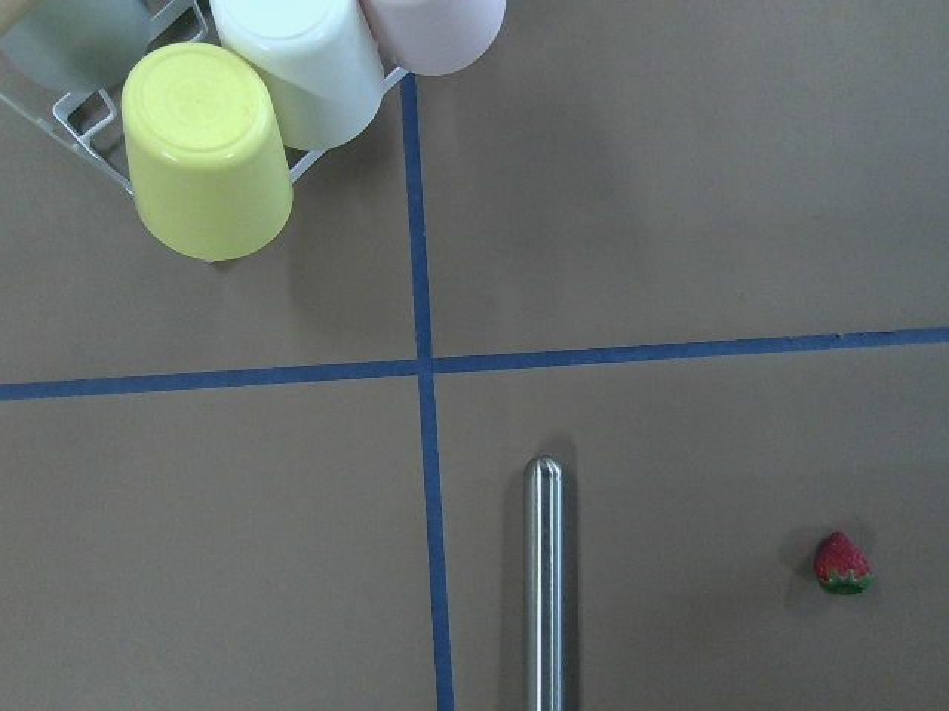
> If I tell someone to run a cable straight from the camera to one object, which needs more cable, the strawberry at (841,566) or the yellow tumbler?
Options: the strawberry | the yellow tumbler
the strawberry
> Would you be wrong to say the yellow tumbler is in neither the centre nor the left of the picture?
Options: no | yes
yes
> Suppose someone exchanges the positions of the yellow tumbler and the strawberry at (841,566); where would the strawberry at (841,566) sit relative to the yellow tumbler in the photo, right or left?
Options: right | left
left
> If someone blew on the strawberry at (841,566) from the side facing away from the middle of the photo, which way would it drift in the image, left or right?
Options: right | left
left
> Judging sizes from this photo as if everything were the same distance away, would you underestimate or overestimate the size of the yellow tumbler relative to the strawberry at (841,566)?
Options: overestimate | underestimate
overestimate
